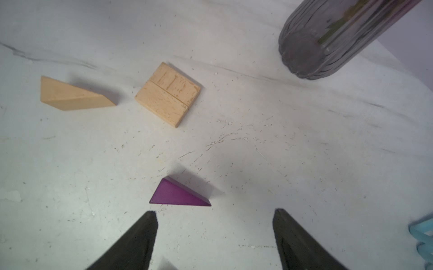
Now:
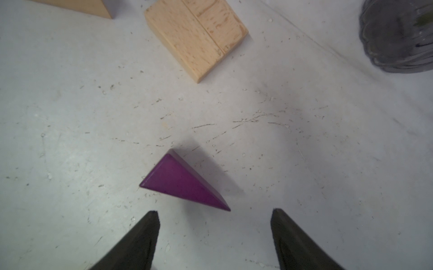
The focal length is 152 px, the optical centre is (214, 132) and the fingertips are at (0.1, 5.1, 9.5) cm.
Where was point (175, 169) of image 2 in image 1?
[170, 186]
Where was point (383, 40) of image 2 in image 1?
[298, 60]
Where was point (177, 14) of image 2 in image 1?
[153, 92]
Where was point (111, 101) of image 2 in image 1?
[123, 155]
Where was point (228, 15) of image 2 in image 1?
[185, 82]
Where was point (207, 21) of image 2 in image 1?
[173, 90]
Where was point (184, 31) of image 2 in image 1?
[160, 100]
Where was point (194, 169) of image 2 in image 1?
[186, 186]
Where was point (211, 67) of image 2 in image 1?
[181, 116]
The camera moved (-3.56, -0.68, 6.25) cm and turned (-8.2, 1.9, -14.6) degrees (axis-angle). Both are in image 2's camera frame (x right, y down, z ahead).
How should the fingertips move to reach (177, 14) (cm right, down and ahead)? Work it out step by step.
Same point in image 1: (153, 92)
Lens distortion: small
Without the rotation = (153, 92) rotated by (8.2, -1.9, 14.6) degrees = (159, 51)
Shift in y = 51 - 14 = 37 px
Pixels from centre = 51 - 132 = -81 px
Depth = (focal length * move down - pixels from centre * move ahead) / shift = (152 * (-0.68) - (-81) * 6.25) / 37 = (-103.36 - (-506.25)) / 37 = 402.89 / 37 = 10.9 cm
Right of the camera ≈ -2.7 cm
Down from the camera ≈ -8.0 cm
Offset = (right, down, depth) - fingertips = (-2.7, -8.0, 10.9) - (0.1, 5.1, 9.5) = (-2.8, -13.1, 1.4) cm
Is that point where the fingertips would close? no
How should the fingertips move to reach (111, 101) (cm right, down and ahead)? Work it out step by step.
Same point in image 1: (123, 155)
Lens distortion: small
Without the rotation = (123, 155) rotated by (8.2, -1.9, 14.6) degrees = (116, 109)
Shift in y = 109 - 101 = 8 px, too small to triangulate
Depth by eye ≈ 11.9 cm
Right of the camera = (x - centre x) * depth / focal length = (111 - 214) * 11.9 / 152 = -8.1 cm
Down from the camera = (y - centre y) * depth / focal length = (101 - 132) * 11.9 / 152 = -2.4 cm
Offset = (right, down, depth) - fingertips = (-8.1, -2.4, 11.9) - (0.1, 5.1, 9.5) = (-8.2, -7.5, 2.4) cm
Is that point where the fingertips would close? no
